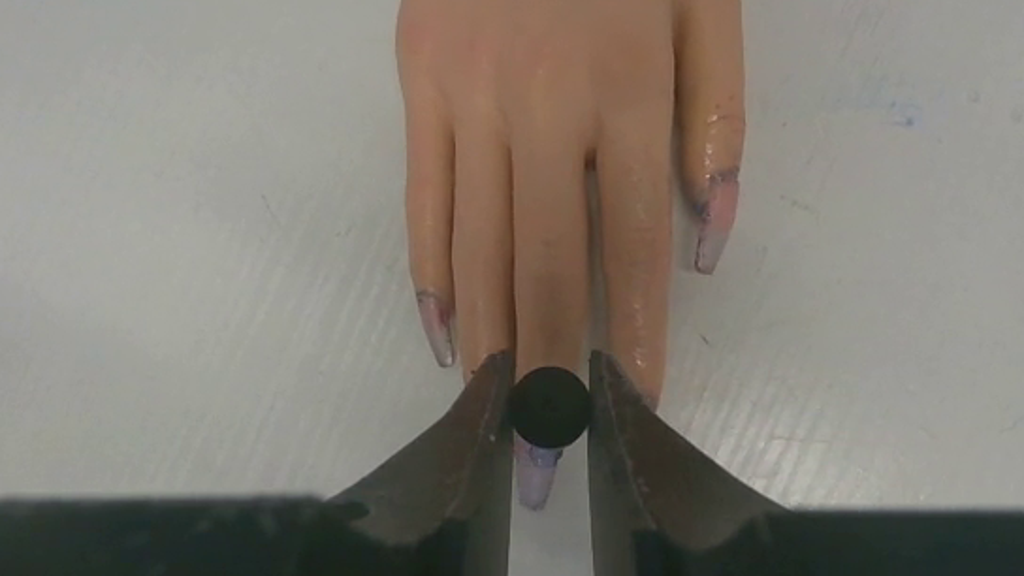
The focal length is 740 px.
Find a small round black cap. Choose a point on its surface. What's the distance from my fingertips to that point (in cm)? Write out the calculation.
Where the fingertips would meet: at (552, 373), depth: about 14.9 cm
Small round black cap: at (550, 400), depth: about 12.8 cm
Forward = object depth - fingertip depth = 12.8 - 14.9 = -2.1 cm
Right of the fingertips: about 0.0 cm
Down from the fingertips: about 0.2 cm
Distance = sqrt(forward^2 + right^2 + down^2) = sqrt((-2.1)^2 + 0.0^2 + 0.2^2) = 2.1 cm
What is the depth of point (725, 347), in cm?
19.0
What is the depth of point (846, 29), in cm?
19.7
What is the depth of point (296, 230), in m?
0.200
